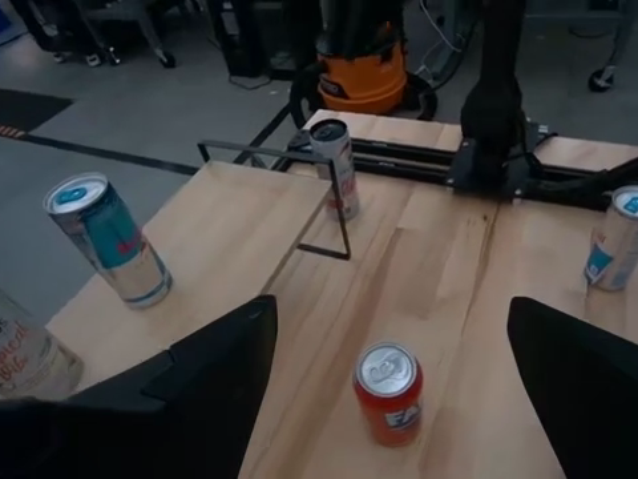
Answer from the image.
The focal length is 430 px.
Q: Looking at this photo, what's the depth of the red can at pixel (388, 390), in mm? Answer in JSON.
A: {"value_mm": 367}
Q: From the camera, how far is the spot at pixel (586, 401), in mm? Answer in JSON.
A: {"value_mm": 72}
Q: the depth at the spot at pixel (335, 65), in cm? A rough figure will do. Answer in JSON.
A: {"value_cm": 227}
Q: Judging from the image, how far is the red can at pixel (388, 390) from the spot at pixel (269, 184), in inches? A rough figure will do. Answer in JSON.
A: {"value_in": 12}
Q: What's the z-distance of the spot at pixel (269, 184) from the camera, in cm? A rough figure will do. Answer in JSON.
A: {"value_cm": 56}
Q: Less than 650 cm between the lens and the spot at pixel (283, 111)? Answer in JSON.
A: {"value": true}
